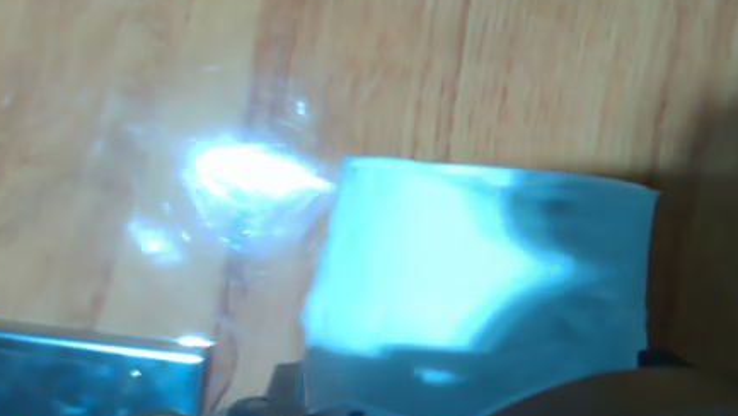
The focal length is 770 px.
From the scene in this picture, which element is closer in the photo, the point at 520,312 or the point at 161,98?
the point at 520,312

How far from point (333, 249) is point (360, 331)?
2.7cm

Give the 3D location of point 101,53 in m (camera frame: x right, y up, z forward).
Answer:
(-0.102, 0.059, 0.292)

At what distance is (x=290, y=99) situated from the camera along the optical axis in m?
0.291

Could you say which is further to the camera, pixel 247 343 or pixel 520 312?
pixel 247 343

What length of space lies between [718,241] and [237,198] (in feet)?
0.587

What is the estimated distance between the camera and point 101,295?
0.291 meters

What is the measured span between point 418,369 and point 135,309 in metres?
0.135

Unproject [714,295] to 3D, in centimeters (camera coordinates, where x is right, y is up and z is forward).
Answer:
(12.7, -3.2, 28.9)

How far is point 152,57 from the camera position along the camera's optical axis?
29.2 centimetres

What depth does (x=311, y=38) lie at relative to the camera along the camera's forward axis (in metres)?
0.292

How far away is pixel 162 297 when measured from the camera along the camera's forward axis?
0.291 metres

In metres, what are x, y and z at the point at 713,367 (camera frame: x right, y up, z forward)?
(0.126, -0.058, 0.288)

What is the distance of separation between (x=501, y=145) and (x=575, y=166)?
0.028 meters

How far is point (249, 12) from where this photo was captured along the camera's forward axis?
0.292 meters

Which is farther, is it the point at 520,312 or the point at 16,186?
the point at 16,186

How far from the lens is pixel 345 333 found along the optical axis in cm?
21.4

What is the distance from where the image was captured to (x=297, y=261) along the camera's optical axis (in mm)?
291

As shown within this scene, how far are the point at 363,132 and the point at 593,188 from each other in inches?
4.24

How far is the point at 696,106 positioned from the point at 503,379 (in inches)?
5.86

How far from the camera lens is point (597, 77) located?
290 millimetres
